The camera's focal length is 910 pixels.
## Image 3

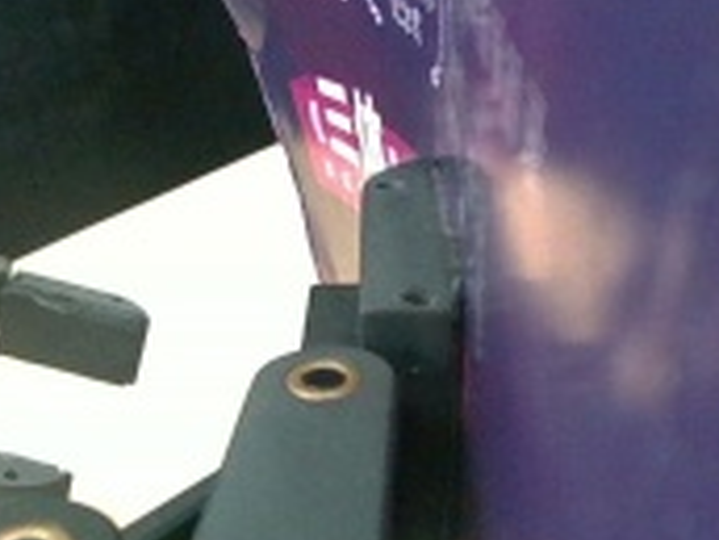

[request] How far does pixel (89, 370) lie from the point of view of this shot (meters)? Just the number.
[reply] 0.26
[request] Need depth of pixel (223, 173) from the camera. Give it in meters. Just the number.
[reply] 0.61
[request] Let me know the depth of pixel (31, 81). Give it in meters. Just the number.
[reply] 1.23
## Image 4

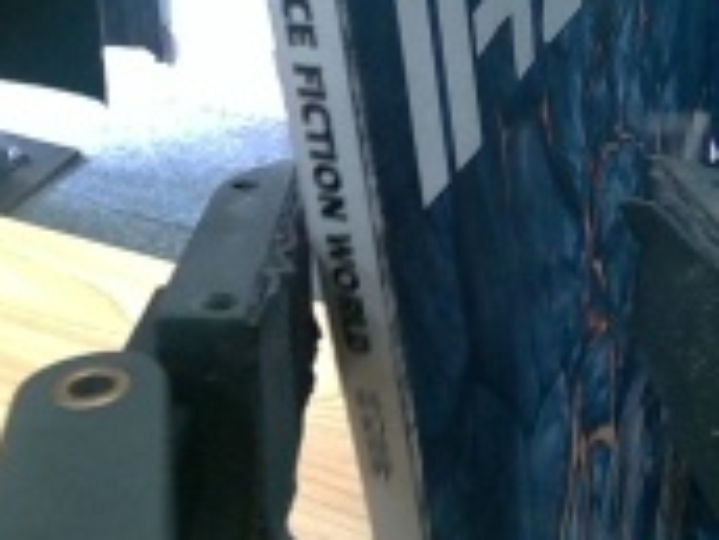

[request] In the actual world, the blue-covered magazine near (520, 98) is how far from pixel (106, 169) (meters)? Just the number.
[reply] 1.57
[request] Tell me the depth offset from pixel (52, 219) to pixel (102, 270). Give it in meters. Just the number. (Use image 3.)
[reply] -0.80
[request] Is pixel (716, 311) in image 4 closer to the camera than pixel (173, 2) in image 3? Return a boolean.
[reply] True
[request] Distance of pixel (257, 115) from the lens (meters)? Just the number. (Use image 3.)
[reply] 1.51
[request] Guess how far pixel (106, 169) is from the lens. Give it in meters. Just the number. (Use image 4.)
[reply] 1.60
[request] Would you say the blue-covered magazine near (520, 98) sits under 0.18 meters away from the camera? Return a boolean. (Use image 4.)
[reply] True
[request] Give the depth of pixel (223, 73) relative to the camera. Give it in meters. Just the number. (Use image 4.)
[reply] 1.91
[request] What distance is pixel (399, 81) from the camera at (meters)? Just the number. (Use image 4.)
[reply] 0.08
